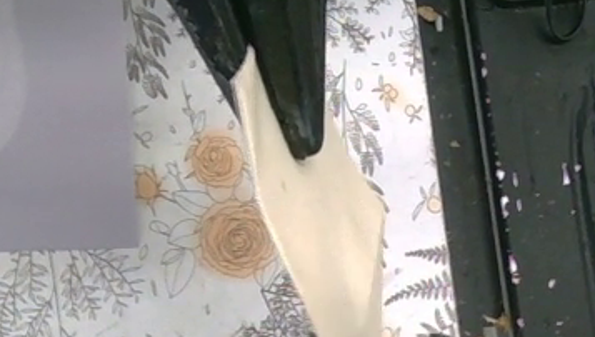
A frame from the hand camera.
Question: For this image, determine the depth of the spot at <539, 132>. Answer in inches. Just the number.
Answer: 15.0

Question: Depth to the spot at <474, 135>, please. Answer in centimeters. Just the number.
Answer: 39.8

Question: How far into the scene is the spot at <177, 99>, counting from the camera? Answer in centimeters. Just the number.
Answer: 38.8

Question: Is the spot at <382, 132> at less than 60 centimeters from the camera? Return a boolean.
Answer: true

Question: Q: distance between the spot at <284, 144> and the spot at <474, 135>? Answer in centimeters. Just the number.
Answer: 27.8

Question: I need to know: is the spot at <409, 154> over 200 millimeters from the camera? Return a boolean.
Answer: true

